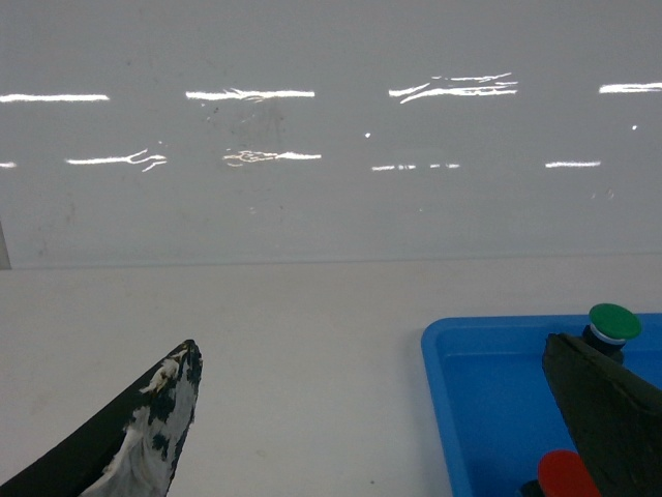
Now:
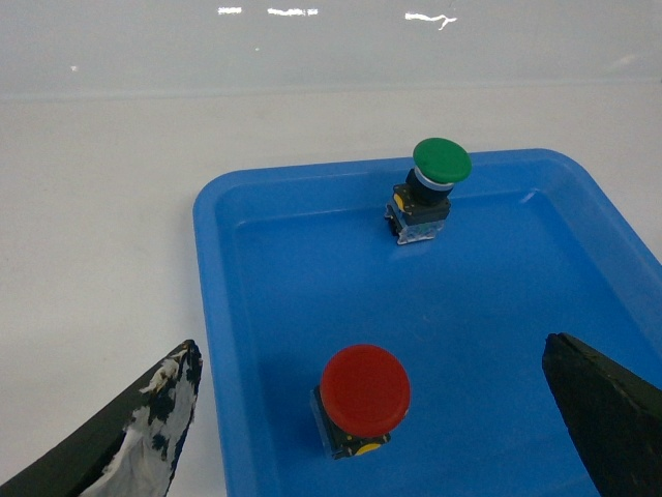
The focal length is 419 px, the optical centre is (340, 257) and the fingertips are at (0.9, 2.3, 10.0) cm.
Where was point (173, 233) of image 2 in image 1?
[401, 358]
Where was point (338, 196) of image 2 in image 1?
[523, 341]
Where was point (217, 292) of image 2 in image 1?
[443, 404]
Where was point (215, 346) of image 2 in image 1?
[447, 443]
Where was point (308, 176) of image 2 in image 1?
[500, 325]
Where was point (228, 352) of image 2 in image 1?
[456, 449]
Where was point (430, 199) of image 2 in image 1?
[605, 350]
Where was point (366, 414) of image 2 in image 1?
out of view
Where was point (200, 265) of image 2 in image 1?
[429, 382]
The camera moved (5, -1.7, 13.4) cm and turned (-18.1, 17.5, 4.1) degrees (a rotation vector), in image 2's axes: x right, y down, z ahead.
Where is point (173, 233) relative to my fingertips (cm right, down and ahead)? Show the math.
Match in image 1: (401, 358)
Lens distortion: small
Without the rotation = (401, 358) rotated by (18.1, -17.5, -4.1) degrees = (273, 223)
Shift in x = 273 − 173 = 100 px
Pixels from centre = 273 − 340 = -67 px
Depth = (focal length × move right − pixels from centre × move ahead) / shift = (419 × 5 − (-67) × 13.4) / 100 = (2095 − (-897.8)) / 100 = 2992.8 / 100 = 29.9 cm
Right of the camera = (x − centre x) × depth / focal length = (173 − 340) × 29.9 / 419 = -11.9 cm
Down from the camera = (y − centre y) × depth / focal length = (233 − 257) × 29.9 / 419 = -1.7 cm
From the fingertips = (right, down, depth) − fingertips = (-11.9, -1.7, 29.9) − (0.9, 2.3, 10.0) = (-12.8, -4.0, 19.9) cm
Between the fingers? no
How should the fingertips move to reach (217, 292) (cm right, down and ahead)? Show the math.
Match in image 1: (443, 404)
Lens distortion: small
Without the rotation = (443, 404) rotated by (18.1, -17.5, -4.1) degrees = (315, 261)
Shift in x = 315 − 217 = 98 px
Pixels from centre = 315 − 340 = -25 px
Depth = (focal length × move right − pixels from centre × move ahead) / shift = (419 × 5 − (-25) × 13.4) / 98 = (2095 − (-335)) / 98 = 2430 / 98 = 24.8 cm
Right of the camera = (x − centre x) × depth / focal length = (217 − 340) × 24.8 / 419 = -7.3 cm
Down from the camera = (y − centre y) × depth / focal length = (292 − 257) × 24.8 / 419 = 2.1 cm
From the fingertips = (right, down, depth) − fingertips = (-7.3, 2.1, 24.8) − (0.9, 2.3, 10.0) = (-8.2, -0.2, 14.8) cm
Between the fingers? no
